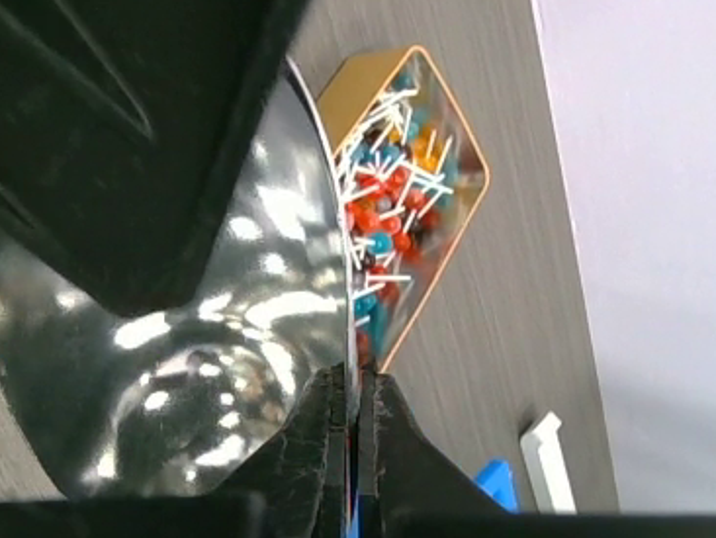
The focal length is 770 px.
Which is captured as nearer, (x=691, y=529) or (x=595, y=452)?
(x=691, y=529)

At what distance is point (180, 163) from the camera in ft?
0.28

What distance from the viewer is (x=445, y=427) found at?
57.1 cm

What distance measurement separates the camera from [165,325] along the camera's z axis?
14.3 centimetres

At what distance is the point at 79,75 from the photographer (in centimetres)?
7.6

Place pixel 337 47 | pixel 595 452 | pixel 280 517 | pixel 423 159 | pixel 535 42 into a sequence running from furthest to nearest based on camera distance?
pixel 595 452
pixel 535 42
pixel 423 159
pixel 337 47
pixel 280 517

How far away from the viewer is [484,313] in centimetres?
60.0

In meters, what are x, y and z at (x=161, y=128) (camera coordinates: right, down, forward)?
(-0.020, -0.015, 0.081)

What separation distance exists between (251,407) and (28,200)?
65 millimetres

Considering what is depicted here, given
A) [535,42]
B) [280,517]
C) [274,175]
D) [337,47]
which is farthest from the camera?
[535,42]

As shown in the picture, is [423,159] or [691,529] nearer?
[691,529]

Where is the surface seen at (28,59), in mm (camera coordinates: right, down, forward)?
(-32, -20, 74)

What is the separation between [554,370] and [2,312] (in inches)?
24.08

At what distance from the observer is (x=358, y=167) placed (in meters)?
0.46

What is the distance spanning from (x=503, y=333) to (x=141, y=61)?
1.875 ft

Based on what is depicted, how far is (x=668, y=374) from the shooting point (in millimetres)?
704

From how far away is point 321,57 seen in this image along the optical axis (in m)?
0.46

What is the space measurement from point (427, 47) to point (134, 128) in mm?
478

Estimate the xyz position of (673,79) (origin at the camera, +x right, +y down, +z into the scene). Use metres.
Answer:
(0.242, -0.145, 0.584)

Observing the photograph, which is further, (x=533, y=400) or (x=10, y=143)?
(x=533, y=400)

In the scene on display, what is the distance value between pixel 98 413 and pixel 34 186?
0.07 metres

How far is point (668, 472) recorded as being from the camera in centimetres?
75.5

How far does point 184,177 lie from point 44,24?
2.1 centimetres
